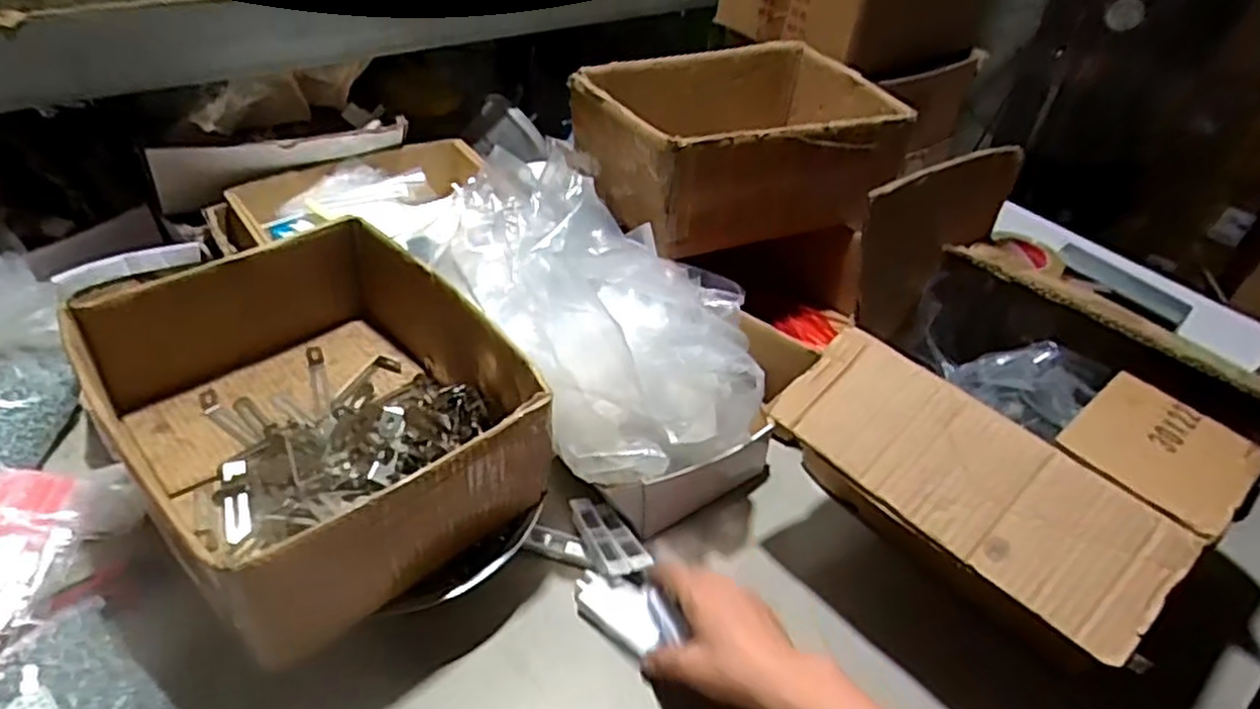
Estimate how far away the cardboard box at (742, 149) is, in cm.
86.4
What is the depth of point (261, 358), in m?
0.533
